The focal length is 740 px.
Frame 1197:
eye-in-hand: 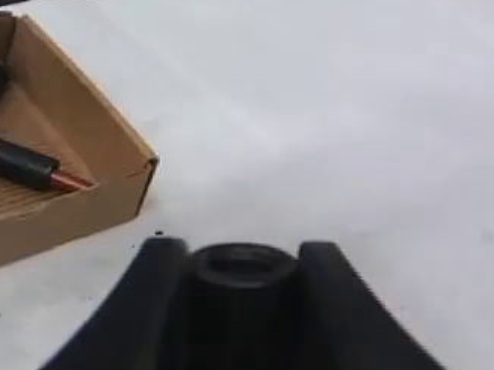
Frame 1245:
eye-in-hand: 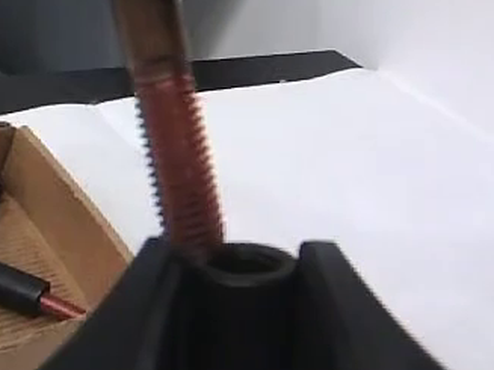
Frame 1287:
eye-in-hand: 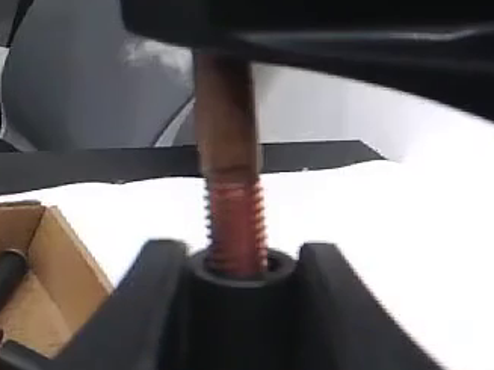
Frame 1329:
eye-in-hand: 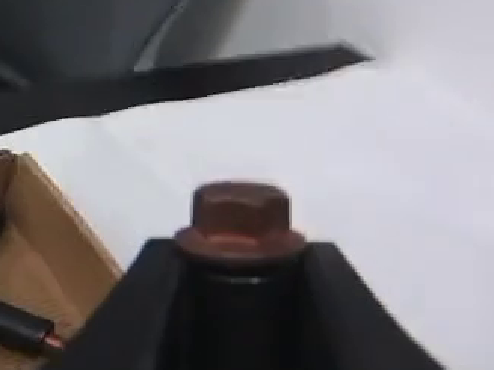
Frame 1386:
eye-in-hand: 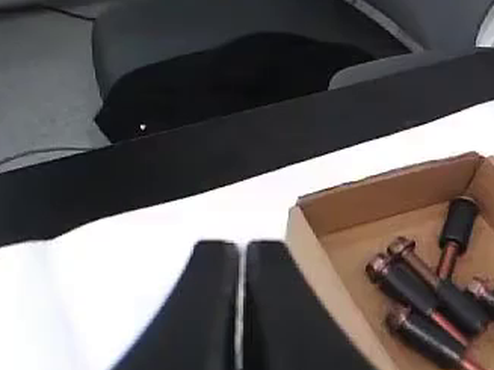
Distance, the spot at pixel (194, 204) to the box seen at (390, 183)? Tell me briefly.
Around 13.3 cm, point to point.

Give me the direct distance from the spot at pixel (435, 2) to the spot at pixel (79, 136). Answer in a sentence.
The distance is about 81.7 cm.

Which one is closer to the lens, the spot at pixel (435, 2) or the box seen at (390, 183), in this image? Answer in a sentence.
The box seen at (390, 183) is in front.

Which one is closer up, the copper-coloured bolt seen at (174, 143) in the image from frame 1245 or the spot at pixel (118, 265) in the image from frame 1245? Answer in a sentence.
The copper-coloured bolt seen at (174, 143) in the image from frame 1245 is closer to the camera.

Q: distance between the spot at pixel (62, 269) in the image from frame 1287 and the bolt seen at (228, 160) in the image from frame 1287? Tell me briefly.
Somewhere around 35.9 cm.

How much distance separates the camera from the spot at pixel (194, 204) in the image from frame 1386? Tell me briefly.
51.3 cm from the camera.

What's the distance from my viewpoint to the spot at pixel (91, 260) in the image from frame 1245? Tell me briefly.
About 40.2 cm.

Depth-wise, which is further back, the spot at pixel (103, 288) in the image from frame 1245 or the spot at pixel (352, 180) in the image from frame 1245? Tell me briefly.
the spot at pixel (352, 180) in the image from frame 1245

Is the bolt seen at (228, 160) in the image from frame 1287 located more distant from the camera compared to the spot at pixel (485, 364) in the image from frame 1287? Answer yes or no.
no

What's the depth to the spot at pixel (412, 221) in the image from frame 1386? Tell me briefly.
Depth: 52.2 cm.

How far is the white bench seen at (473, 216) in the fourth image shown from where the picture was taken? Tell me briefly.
Somewhere near 59.4 cm.

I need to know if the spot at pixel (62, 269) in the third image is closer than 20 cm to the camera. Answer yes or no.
no

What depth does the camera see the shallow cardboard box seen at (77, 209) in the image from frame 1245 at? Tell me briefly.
Maybe 40.9 cm.

